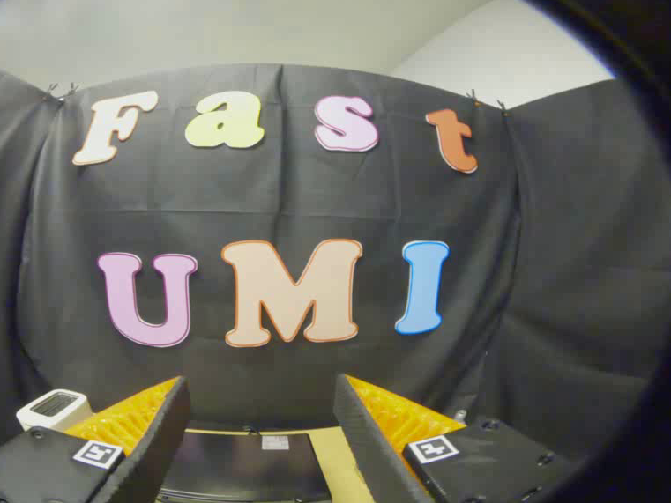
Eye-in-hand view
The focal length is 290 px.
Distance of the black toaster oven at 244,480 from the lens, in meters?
0.288 m.

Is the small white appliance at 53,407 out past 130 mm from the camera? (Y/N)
Y.

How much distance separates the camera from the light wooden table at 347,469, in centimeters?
50.2 cm.

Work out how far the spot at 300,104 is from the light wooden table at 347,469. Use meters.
1.175 m.

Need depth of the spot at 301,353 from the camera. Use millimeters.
708 mm.

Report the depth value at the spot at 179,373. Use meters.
0.619 m.

